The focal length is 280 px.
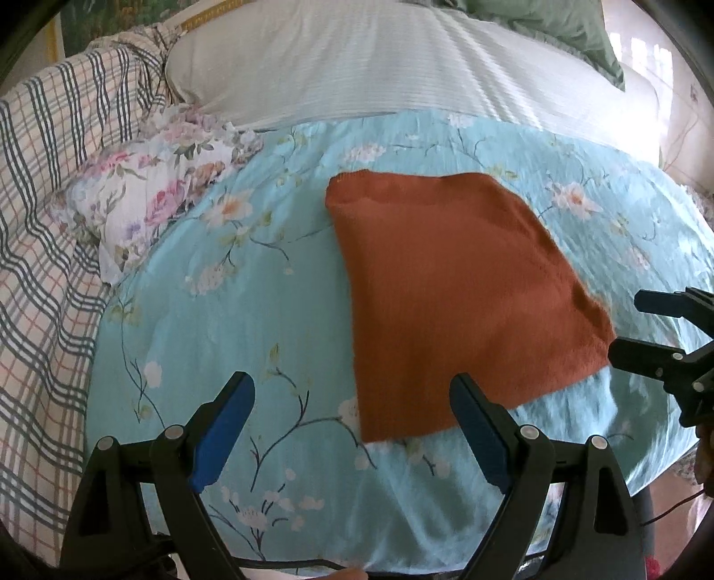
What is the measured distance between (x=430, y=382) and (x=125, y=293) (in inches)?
16.60

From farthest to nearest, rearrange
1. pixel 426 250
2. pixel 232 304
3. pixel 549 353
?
pixel 232 304 → pixel 426 250 → pixel 549 353

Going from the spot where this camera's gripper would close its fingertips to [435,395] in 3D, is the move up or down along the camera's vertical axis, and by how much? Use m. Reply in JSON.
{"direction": "down", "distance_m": 0.029}

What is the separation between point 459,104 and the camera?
0.460 m

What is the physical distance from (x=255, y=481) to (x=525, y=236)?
0.334 meters

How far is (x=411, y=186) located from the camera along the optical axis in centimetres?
32.9

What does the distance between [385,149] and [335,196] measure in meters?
0.183

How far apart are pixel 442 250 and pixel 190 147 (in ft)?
1.674

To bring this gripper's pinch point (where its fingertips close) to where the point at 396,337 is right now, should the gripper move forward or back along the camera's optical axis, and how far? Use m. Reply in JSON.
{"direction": "forward", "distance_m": 0.065}

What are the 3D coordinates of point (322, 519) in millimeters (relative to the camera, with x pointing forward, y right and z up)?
(148, -20, -152)

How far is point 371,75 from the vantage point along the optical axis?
1.406 ft

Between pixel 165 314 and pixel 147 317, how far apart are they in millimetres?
34

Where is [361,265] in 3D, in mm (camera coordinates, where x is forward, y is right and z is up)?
(232, 8, 30)

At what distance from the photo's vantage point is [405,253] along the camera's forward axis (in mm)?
239

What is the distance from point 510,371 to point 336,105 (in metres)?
0.589

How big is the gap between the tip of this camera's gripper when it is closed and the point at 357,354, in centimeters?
7.1

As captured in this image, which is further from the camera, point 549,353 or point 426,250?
point 426,250

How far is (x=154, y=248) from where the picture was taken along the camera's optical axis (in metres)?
0.368

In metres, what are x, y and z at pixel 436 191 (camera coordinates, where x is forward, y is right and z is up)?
(0.319, 0.107, 0.138)

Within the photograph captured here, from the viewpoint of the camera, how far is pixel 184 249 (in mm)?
355

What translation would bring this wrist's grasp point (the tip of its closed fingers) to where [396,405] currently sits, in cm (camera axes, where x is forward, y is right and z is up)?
(4.4, 3.0, -3.6)

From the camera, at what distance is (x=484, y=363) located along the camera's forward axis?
0.177 meters

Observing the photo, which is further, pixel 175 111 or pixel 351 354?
pixel 175 111

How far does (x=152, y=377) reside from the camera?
0.753 ft

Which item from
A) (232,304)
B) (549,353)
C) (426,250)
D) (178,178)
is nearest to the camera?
(549,353)

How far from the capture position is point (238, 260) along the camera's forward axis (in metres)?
0.322
